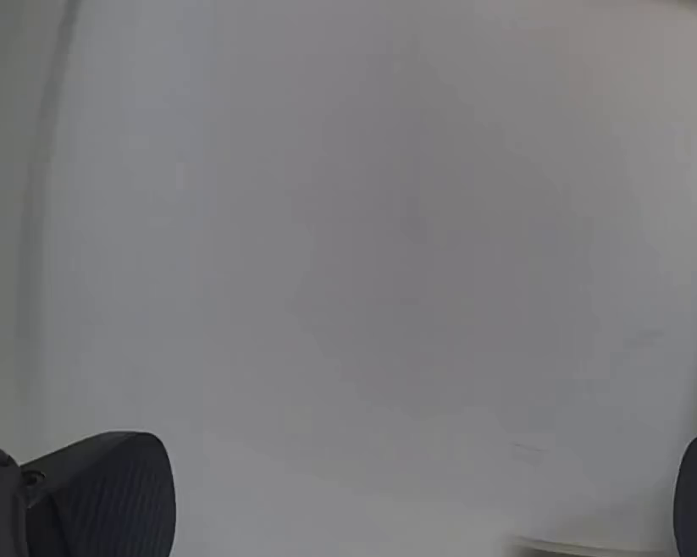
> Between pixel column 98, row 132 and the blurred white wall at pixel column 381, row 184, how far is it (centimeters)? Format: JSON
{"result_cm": 130.4}
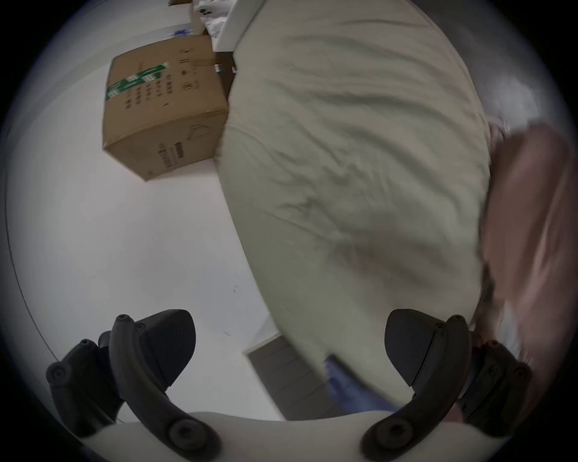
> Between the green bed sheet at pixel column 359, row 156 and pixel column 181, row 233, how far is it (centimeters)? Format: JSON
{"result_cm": 111.3}
